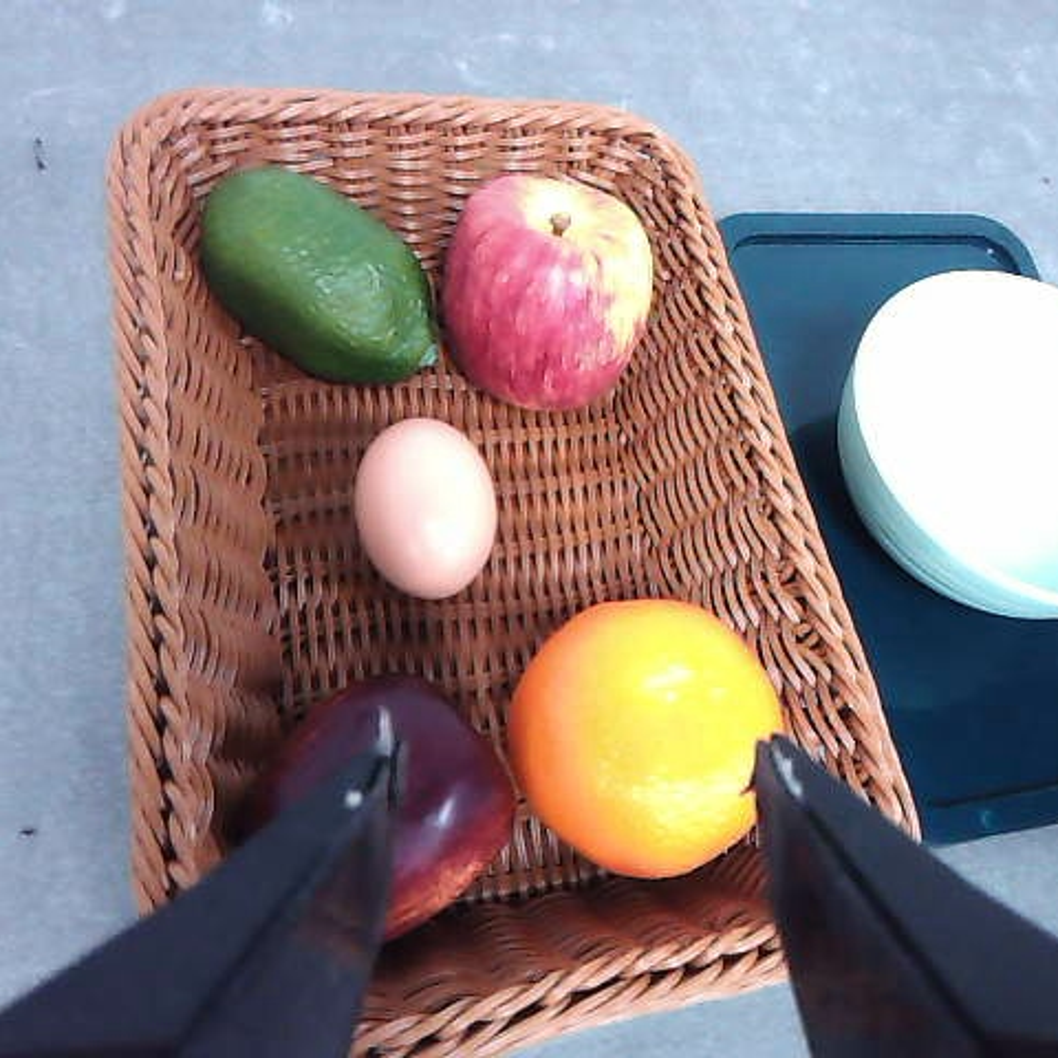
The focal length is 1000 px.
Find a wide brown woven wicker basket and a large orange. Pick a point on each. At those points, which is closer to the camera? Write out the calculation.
Wide brown woven wicker basket: pixel (662, 490), depth ~ 35.5 cm
Large orange: pixel (642, 710), depth ~ 26.4 cm
Depths: 26.4 < 35.5
Closer to the camera: large orange
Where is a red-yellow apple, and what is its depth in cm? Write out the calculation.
Pixel: (549, 265)
Opposite edges: (523, 403), (567, 183)
Size in pixels = sqrt((567 - 523)**2 + (403 - 183)**2) = 224 px
Actual size ~ 7.5 cm
Depth = focal length * actual size / size in pixels = 1000 * 7.5 / 224 = 33.5 cm
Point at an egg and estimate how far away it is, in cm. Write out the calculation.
Pixel: (422, 497)
Opposite edges: (425, 419), (425, 598)
Size in pixels = 598 - 419 = 179 px
Actual size ~ 5.6 cm
Depth = focal length * actual size / size in pixels = 1000 * 5.6 / 179 = 31.3 cm
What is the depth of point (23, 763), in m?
0.290
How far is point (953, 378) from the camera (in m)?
0.408
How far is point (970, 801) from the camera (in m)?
0.351
